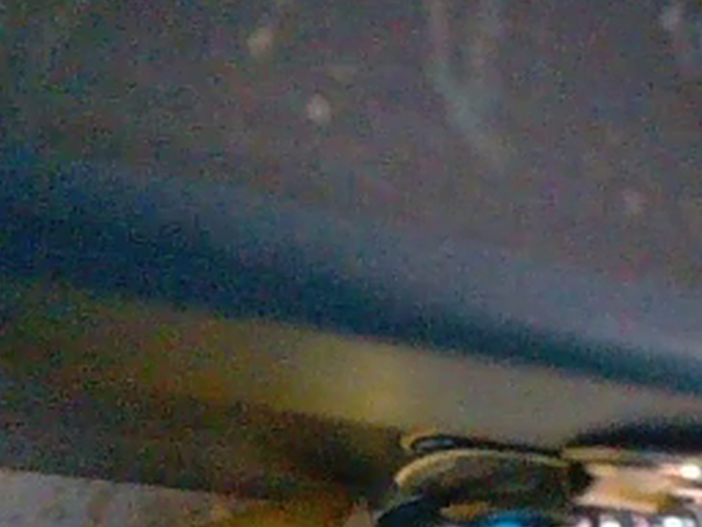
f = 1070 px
what is distance of point column 607, row 190 to the camera
Report lengths in cm.
=> Estimated at 4.9 centimeters.
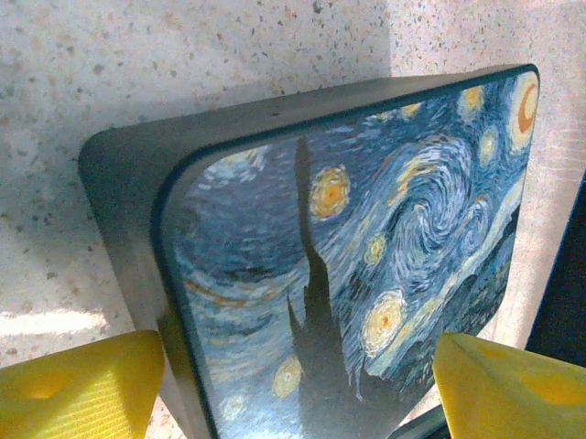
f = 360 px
what is distance of point column 543, row 378 to the camera
Report lengths in cm.
=> Estimated at 6.9 centimeters.
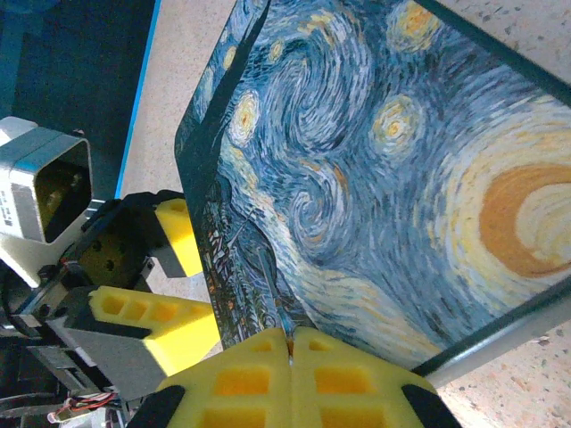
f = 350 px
what is distance of point column 197, row 66 to the camera
Report lengths in cm.
=> Estimated at 40.1 centimeters.
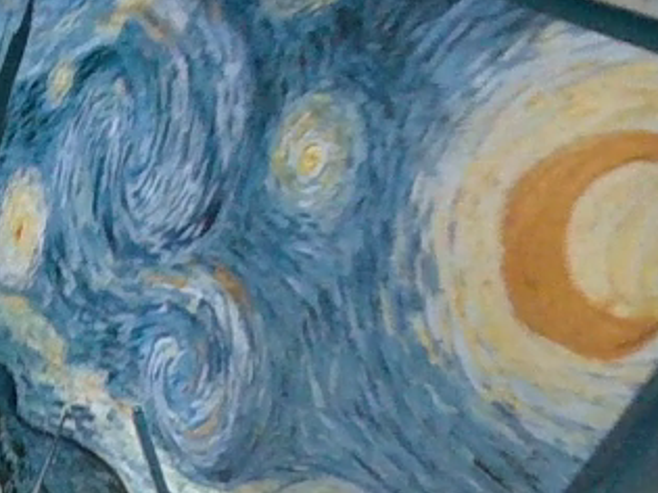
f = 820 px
what is distance of point column 262, row 103 to the camera
Report lengths in cm.
=> Estimated at 10.7 centimeters.
